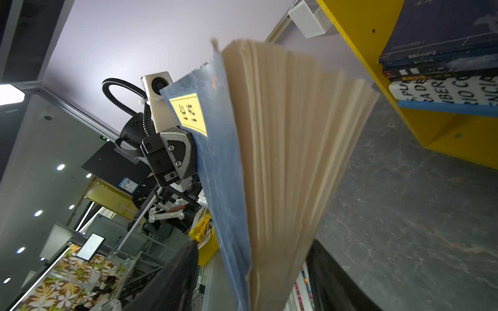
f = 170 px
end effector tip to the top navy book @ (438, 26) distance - 34.6 centimetres
